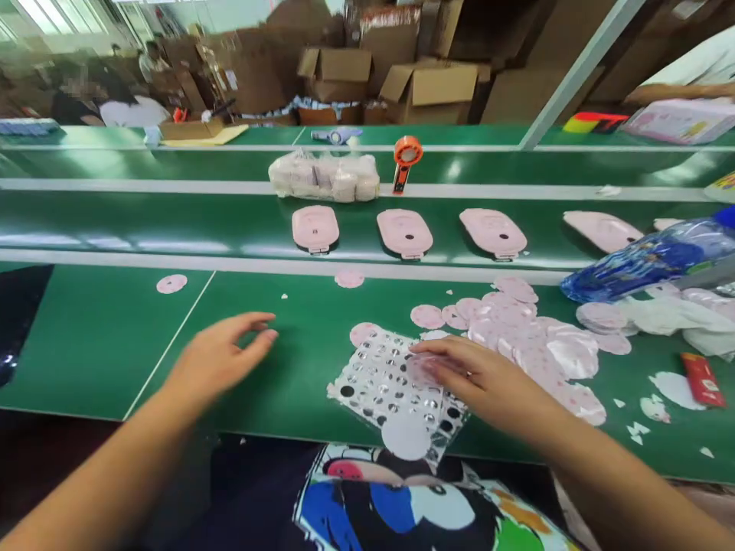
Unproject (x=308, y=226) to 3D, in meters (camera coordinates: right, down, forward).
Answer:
(-0.123, -0.135, 0.489)

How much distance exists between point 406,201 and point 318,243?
30.0 cm

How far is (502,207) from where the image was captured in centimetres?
65.2

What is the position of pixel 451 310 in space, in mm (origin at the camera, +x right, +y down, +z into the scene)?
(128, 72, 395)

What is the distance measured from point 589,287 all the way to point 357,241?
0.387m

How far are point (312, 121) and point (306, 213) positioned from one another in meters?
1.880

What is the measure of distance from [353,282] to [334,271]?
1.72 inches

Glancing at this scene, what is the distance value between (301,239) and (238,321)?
0.278 meters

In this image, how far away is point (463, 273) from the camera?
461mm

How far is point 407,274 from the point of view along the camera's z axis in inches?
17.62

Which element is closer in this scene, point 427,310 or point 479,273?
point 427,310

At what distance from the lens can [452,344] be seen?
24.0 cm

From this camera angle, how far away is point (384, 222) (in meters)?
0.521

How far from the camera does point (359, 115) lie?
185.2 centimetres

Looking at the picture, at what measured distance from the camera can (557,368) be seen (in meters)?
0.346

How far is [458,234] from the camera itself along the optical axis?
543mm

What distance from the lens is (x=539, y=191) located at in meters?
0.701

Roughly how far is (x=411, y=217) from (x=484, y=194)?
27.4 centimetres

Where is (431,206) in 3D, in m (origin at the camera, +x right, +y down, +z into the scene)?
(0.153, -0.223, 0.616)
